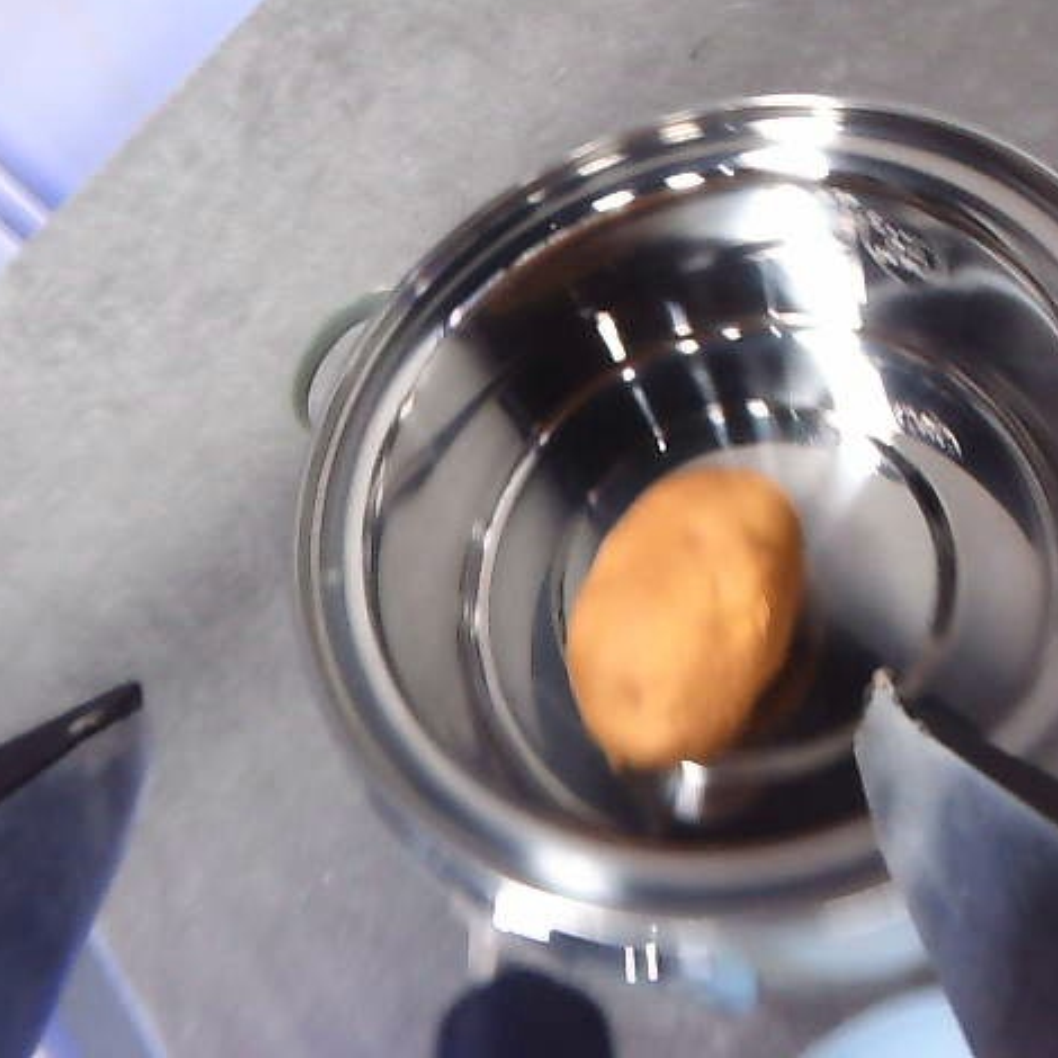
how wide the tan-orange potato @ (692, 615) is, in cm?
Probably around 6.6cm.
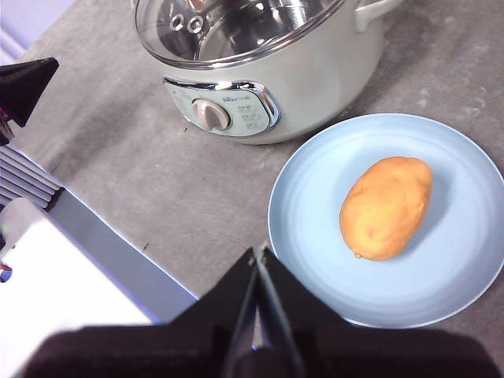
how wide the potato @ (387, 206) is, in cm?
Probably around 6.0cm.
